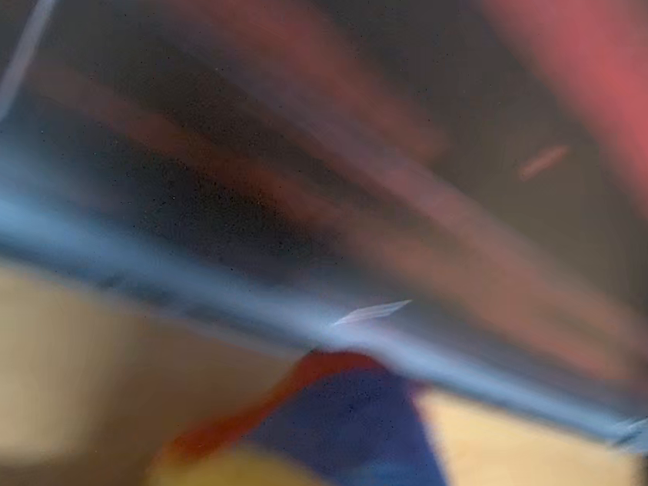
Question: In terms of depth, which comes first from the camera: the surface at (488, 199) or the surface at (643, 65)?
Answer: the surface at (643, 65)

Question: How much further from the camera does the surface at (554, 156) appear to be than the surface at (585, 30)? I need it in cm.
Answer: 4.4 centimeters

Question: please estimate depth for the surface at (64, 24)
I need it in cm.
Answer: 15.1 centimeters

